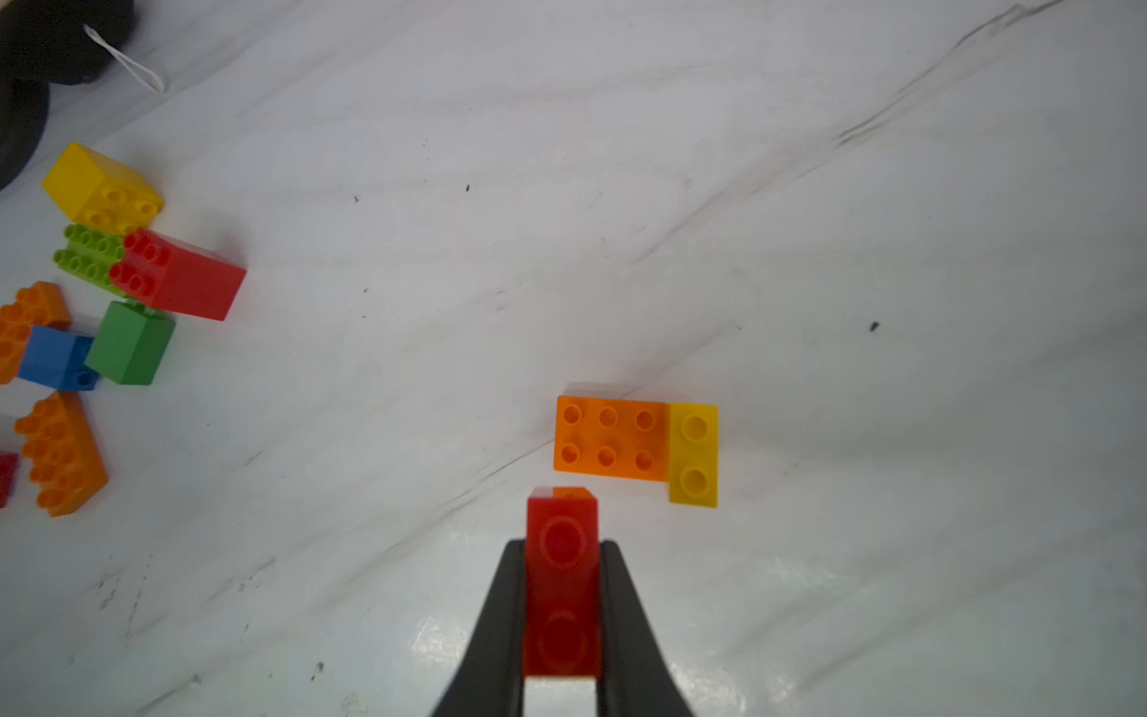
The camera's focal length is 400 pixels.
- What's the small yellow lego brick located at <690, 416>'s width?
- I'd estimate 16 mm.
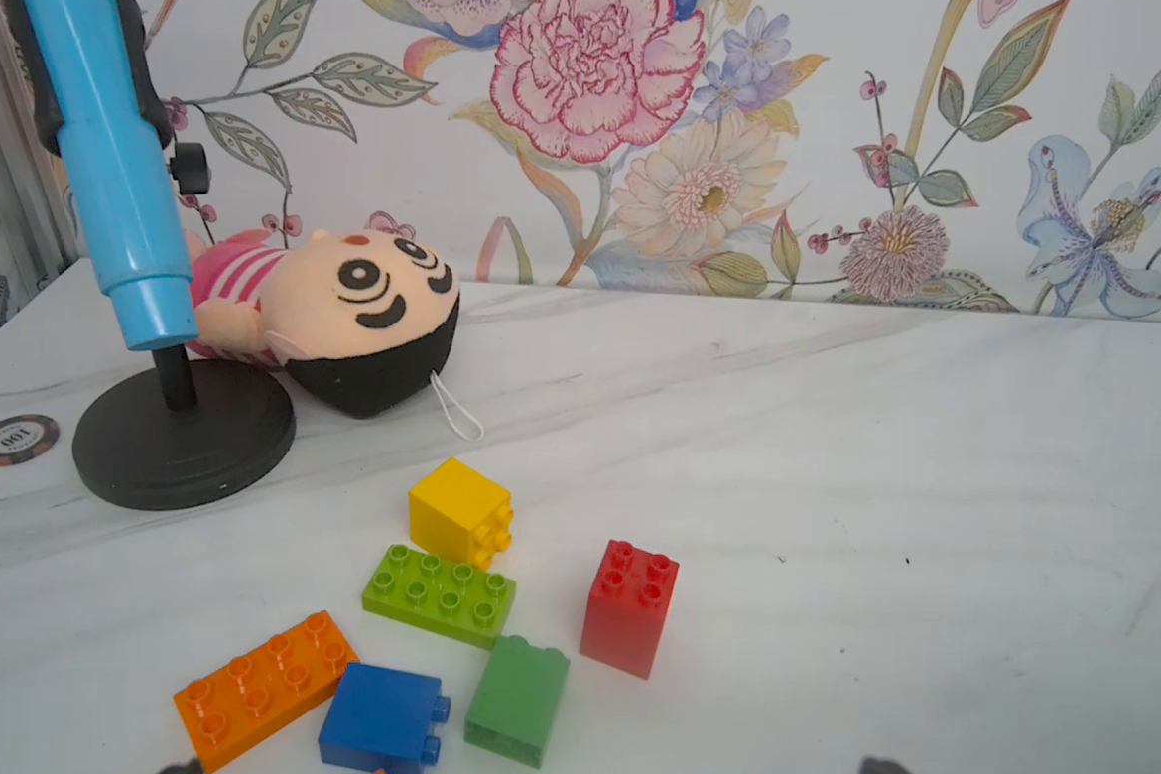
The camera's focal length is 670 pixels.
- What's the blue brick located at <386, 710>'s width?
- I'd estimate 38 mm.
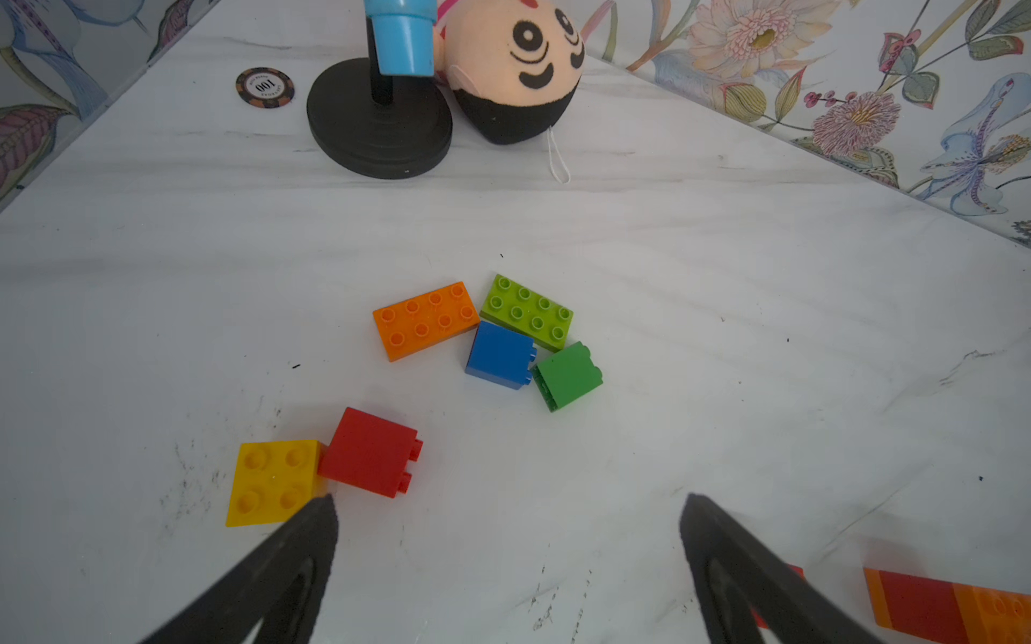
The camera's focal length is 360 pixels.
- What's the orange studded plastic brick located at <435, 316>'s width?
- I'd estimate 32 mm.
